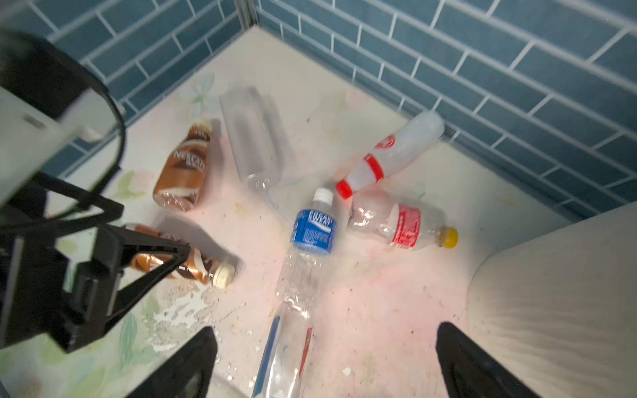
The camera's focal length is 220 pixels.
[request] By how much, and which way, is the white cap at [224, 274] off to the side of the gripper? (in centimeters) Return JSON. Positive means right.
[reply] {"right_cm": -14.5}
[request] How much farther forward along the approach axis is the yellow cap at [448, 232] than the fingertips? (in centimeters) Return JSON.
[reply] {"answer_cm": 22.6}
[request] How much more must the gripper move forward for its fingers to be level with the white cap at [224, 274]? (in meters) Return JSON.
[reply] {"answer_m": 0.188}
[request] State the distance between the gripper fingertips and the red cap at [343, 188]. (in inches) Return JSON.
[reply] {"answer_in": 11.7}
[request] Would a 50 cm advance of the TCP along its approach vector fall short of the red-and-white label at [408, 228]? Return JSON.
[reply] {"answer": false}
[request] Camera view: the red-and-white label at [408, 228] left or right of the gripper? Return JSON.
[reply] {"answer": "right"}
